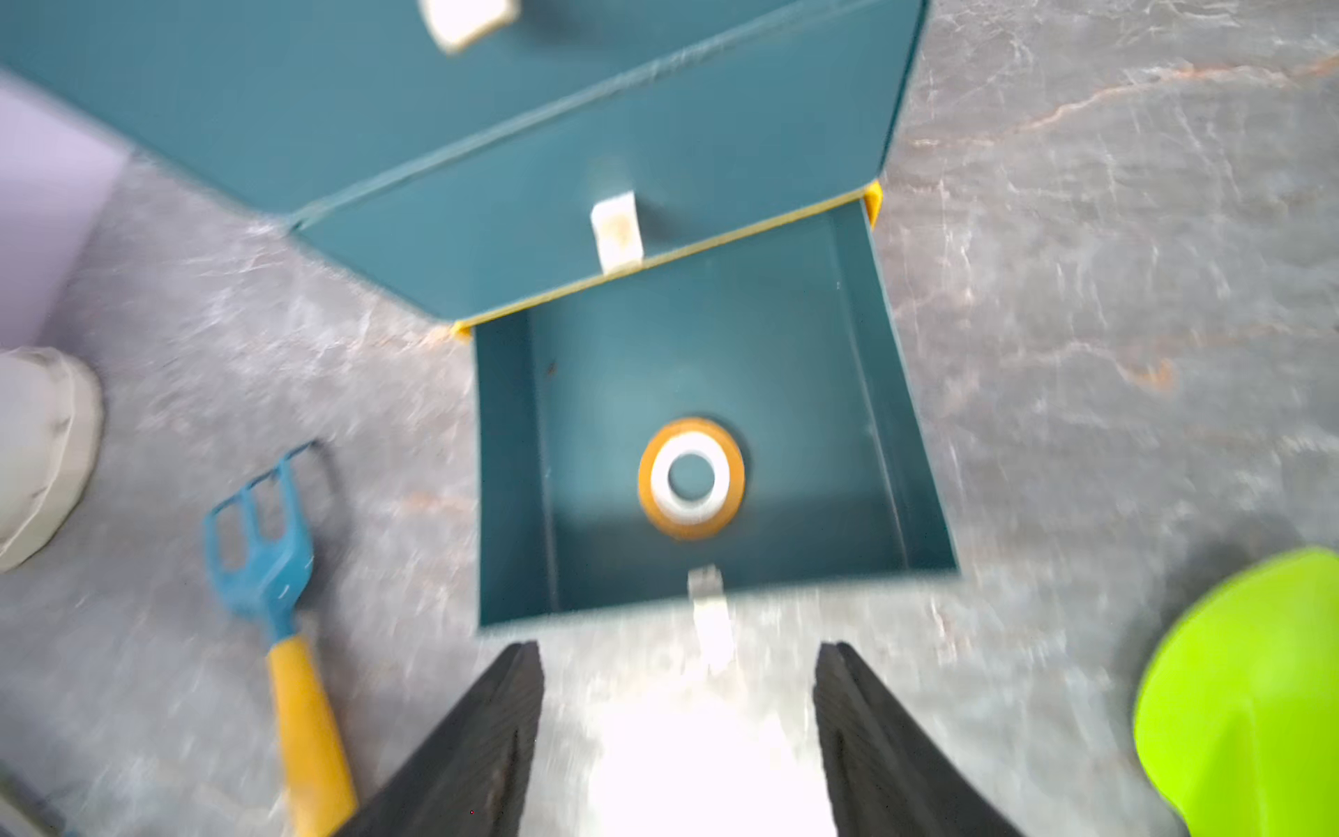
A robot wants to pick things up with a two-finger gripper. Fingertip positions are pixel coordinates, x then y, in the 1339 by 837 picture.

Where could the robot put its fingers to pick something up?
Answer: [[679, 559], [716, 637]]

